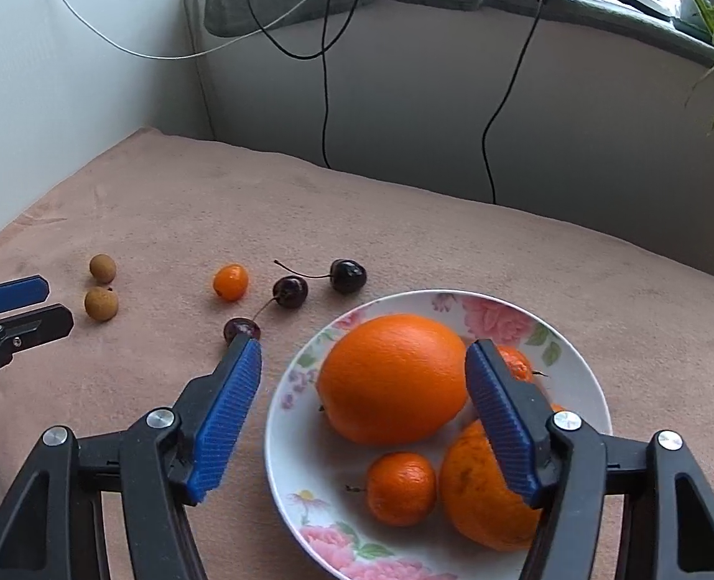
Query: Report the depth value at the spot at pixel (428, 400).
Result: around 16.3 cm
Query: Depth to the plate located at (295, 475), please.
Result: around 17.0 cm
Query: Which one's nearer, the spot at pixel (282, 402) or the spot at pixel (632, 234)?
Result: the spot at pixel (282, 402)
